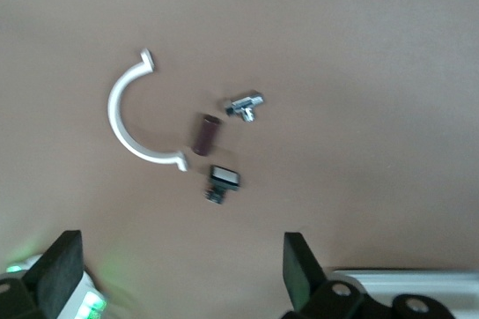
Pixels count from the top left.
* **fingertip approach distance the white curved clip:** 13.8 inches
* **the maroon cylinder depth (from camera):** 20.7 inches
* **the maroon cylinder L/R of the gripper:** right
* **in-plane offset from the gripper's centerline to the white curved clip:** left: 3.0 inches and up: 4.4 inches
